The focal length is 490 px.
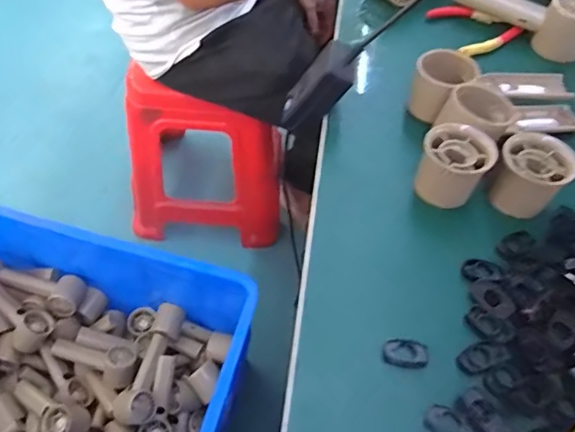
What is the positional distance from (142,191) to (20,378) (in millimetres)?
431

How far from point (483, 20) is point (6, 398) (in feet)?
3.089

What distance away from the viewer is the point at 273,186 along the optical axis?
1043 millimetres

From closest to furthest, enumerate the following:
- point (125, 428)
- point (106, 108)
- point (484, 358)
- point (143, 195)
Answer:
point (484, 358), point (125, 428), point (143, 195), point (106, 108)

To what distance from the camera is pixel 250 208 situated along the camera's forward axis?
43.40 inches

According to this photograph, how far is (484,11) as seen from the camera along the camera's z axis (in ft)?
1.967

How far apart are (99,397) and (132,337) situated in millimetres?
132

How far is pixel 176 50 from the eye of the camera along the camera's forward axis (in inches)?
31.46

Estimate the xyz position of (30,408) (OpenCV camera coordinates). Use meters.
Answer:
(-0.451, 0.335, 0.853)

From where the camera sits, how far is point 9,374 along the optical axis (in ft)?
2.850

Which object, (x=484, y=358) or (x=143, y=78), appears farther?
(x=143, y=78)

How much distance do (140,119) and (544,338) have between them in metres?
0.785

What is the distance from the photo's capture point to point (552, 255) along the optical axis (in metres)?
0.416

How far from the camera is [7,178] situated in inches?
52.92

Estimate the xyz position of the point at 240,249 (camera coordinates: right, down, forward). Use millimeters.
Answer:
(-120, 81, 1223)

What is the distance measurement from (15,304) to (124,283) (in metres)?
0.198

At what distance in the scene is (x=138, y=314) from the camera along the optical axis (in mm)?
974

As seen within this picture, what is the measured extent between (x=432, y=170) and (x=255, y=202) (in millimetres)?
684

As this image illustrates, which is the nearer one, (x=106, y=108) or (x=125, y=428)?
(x=125, y=428)

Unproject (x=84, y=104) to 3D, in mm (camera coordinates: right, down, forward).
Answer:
(-631, -344, 1476)

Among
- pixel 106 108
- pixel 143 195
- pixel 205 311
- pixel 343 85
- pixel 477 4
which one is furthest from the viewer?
pixel 106 108

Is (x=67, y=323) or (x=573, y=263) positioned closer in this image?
(x=573, y=263)

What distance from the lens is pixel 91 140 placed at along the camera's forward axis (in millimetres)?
1443
